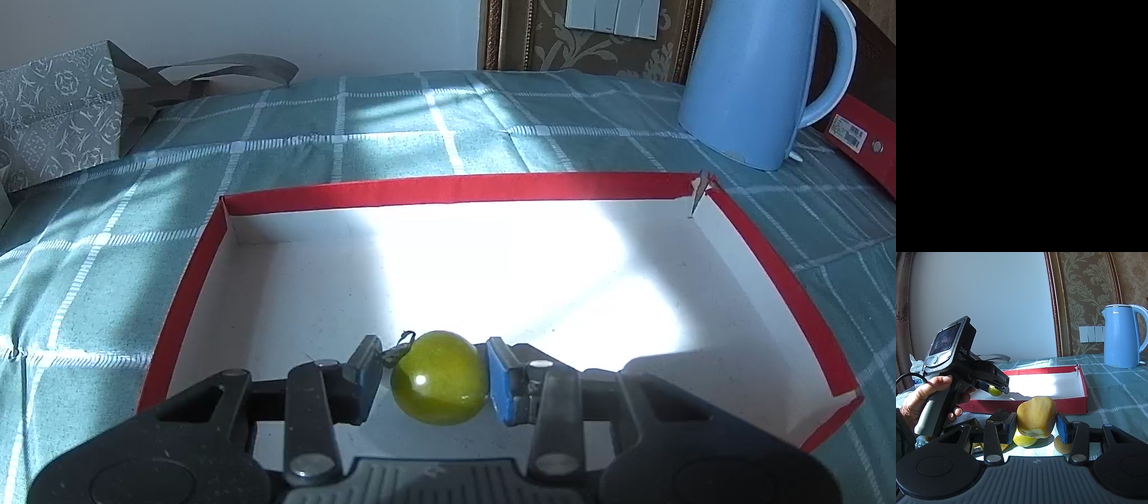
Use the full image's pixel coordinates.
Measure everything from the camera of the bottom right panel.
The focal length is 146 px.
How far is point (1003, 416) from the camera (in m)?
0.209
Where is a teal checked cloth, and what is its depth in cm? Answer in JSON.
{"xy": [1134, 407], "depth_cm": 23.6}
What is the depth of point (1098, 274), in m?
0.602
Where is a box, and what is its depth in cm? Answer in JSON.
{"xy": [1044, 386], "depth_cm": 38.0}
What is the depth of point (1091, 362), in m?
0.553
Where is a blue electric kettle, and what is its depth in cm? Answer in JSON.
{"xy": [1123, 335], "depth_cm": 43.1}
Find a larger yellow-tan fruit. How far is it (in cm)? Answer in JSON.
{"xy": [1037, 417], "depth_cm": 12.6}
